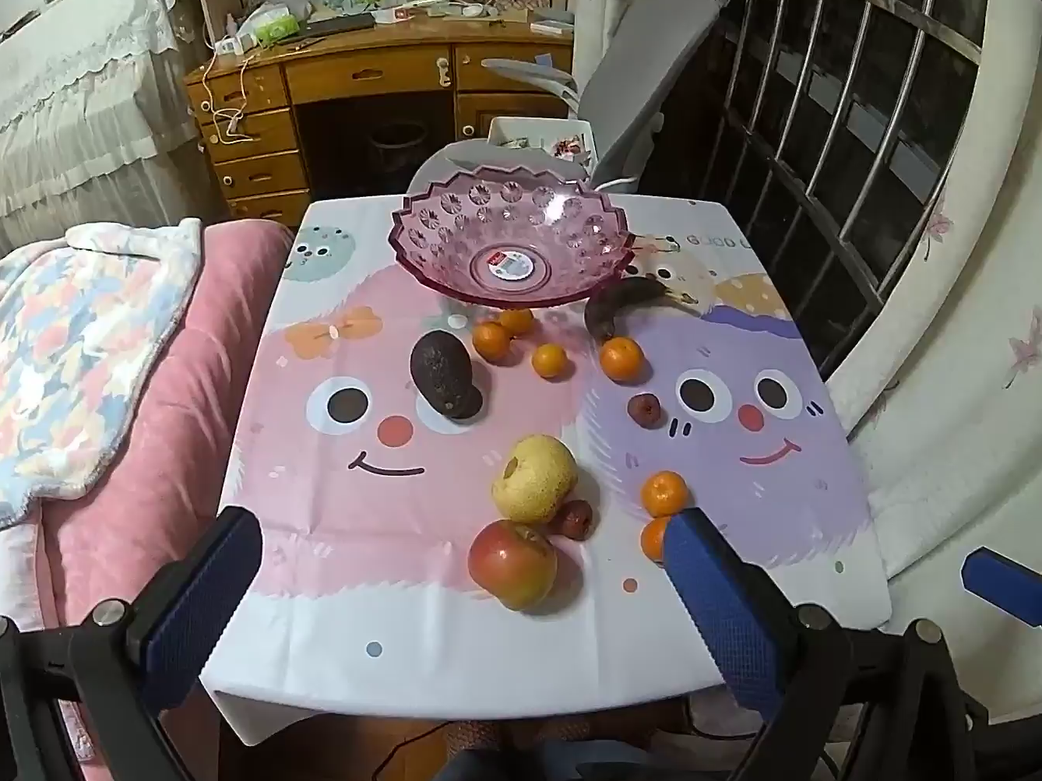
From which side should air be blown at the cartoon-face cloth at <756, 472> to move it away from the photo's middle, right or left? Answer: left
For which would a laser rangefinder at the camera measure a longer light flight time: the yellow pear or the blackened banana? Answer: the blackened banana
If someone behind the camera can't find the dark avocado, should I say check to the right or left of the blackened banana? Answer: left
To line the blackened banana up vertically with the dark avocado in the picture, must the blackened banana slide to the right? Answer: no
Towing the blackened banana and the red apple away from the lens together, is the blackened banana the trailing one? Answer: no
